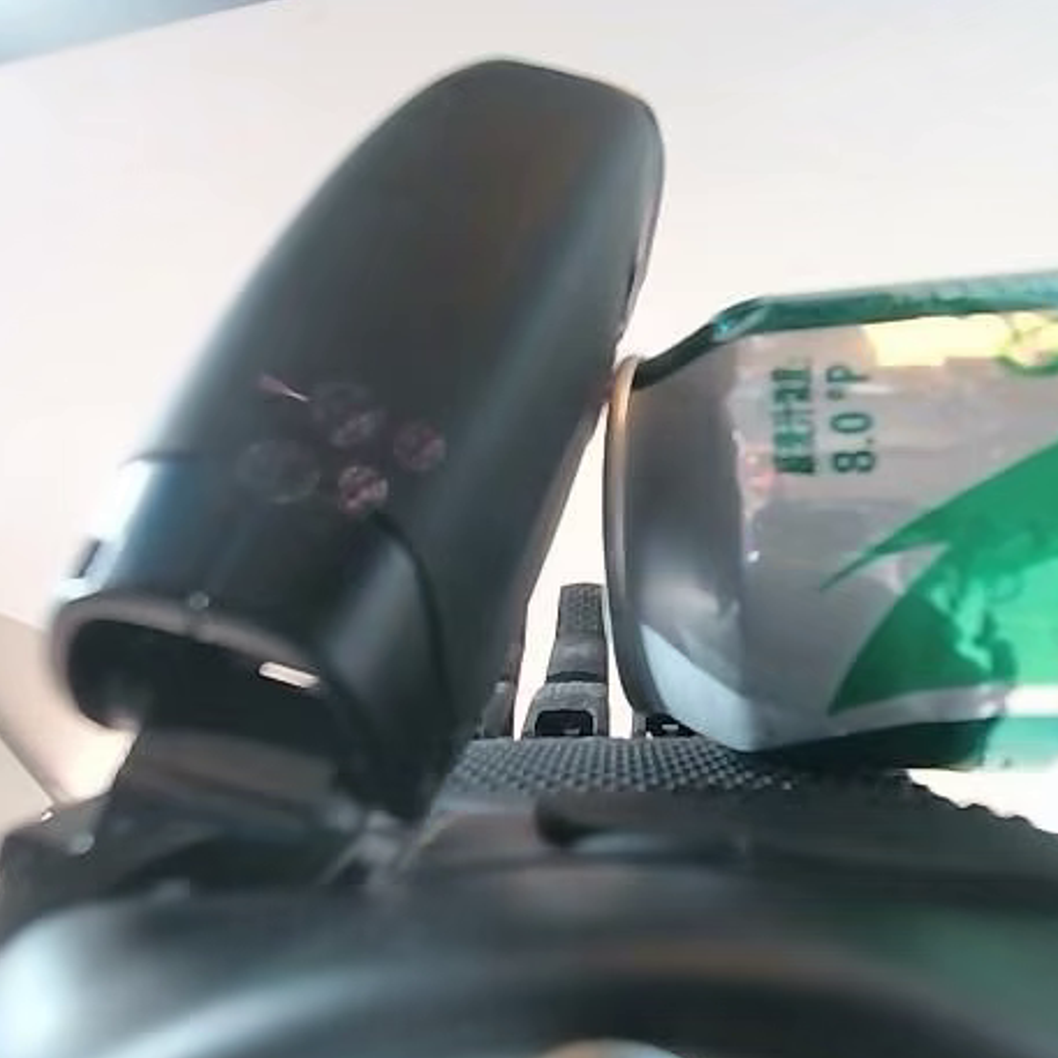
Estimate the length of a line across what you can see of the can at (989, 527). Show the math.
True size: about 5.3 cm
Edge pixels: (989, 278), (989, 765)
Size in pixels = 765 - 278 = 487 px
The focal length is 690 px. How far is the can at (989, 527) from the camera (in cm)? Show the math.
Distance from the camera = focal length * true size / size in pixels = 690 * 5.3 / 487 = 7.5 cm
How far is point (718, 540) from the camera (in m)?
0.078
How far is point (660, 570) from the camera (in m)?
0.082
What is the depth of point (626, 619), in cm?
8.5
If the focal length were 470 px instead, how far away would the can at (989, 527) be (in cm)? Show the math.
Distance from the camera = focal length * true size / size in pixels = 470 * 5.3 / 487 = 5.1 cm
